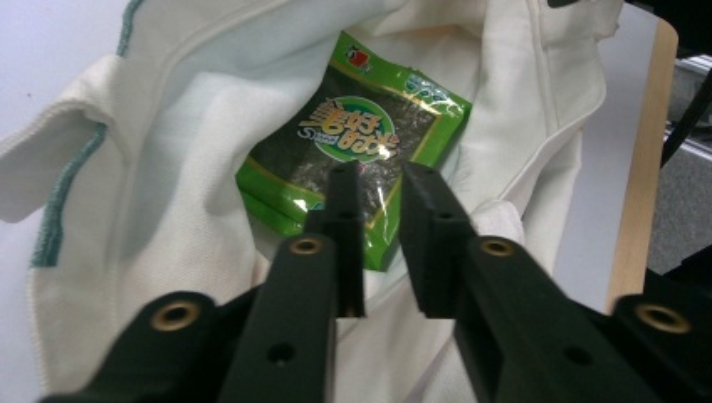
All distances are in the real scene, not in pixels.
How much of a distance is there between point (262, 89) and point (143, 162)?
0.229 feet

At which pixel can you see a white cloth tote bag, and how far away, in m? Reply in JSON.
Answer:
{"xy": [168, 168], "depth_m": 0.123}

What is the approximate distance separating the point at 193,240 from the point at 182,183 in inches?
0.82

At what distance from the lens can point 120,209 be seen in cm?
11.7

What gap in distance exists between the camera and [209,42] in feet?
0.505

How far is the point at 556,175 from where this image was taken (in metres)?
0.214

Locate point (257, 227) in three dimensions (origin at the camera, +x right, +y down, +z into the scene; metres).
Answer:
(-0.054, 0.014, 0.201)

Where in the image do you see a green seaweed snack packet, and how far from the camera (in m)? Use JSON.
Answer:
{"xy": [361, 126], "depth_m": 0.223}

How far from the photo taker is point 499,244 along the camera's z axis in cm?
7.5

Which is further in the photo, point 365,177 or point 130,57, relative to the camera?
point 365,177

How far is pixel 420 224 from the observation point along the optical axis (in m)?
0.089

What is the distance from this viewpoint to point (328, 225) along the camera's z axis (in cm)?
8.2

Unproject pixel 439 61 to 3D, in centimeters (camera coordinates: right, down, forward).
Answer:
(6.3, -10.7, 27.6)

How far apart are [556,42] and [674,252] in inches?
41.76

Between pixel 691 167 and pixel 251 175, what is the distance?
1.380m

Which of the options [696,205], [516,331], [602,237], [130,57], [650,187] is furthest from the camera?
[696,205]

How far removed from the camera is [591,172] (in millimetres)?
253

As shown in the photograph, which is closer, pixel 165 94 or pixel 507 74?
pixel 165 94

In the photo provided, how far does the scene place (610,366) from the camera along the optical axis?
46mm
